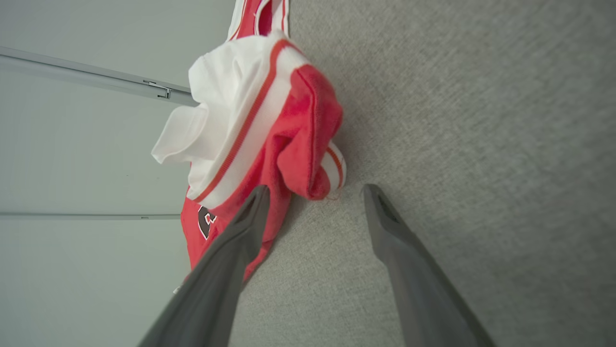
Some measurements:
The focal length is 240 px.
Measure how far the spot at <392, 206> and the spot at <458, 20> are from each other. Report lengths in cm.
6.4
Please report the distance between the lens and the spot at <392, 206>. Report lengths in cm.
8.7
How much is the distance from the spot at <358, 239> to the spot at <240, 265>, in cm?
5.6
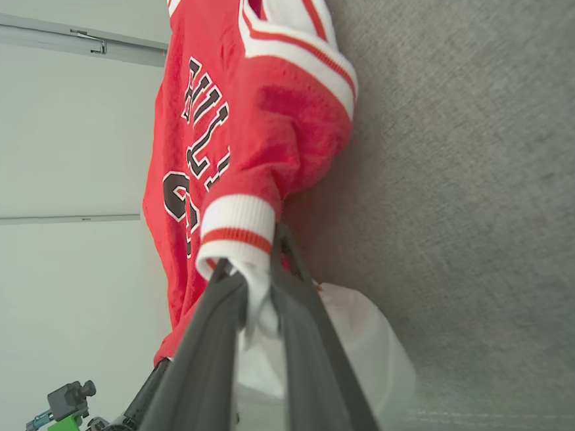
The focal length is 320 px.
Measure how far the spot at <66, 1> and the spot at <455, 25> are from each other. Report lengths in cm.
77.5
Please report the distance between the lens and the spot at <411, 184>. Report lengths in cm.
12.4
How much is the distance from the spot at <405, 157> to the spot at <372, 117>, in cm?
2.1
